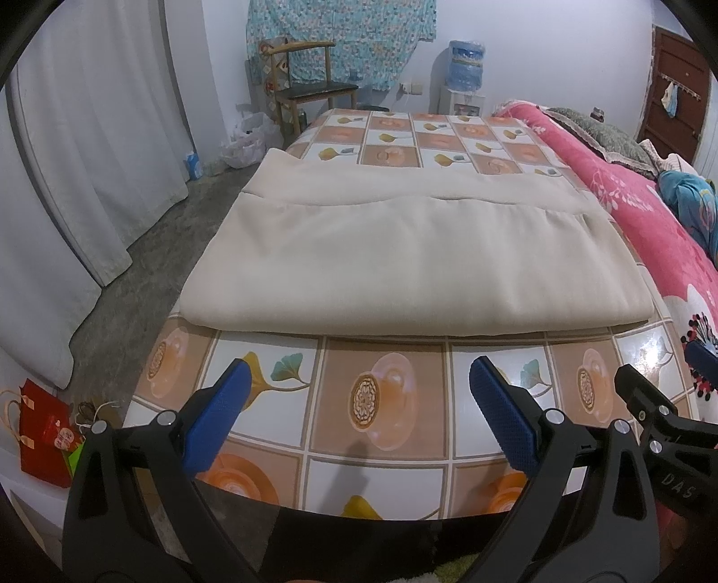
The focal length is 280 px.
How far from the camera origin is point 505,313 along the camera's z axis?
0.19 metres

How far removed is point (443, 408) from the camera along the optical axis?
0.593ft

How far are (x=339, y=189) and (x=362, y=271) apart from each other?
0.403 ft

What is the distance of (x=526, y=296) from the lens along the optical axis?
195 millimetres

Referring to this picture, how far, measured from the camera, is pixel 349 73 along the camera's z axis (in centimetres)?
157.3

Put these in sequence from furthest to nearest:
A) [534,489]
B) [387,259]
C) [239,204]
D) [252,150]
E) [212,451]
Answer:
[252,150]
[239,204]
[387,259]
[212,451]
[534,489]

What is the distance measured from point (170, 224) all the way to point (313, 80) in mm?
1444

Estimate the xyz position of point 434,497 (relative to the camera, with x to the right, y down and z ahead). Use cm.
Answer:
(4.9, 14.3, 14.0)

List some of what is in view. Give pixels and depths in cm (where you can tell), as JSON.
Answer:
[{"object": "water dispenser", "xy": [465, 76]}, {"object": "patterned tabletop", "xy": [386, 395], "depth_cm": 18.9}, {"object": "wooden chair", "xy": [310, 90], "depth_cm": 123.3}]

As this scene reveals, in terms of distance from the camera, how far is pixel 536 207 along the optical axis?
0.27m

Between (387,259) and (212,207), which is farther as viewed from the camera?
(212,207)

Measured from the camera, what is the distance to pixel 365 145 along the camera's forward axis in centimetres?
46.4

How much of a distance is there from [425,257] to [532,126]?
2.293 ft

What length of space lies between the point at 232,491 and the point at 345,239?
0.23m

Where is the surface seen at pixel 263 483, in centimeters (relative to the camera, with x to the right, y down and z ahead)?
(-7.0, 14.0, 14.7)

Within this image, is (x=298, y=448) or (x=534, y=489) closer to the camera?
(x=534, y=489)

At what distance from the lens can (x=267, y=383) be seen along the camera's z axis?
19.5 cm

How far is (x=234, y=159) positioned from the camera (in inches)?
55.40
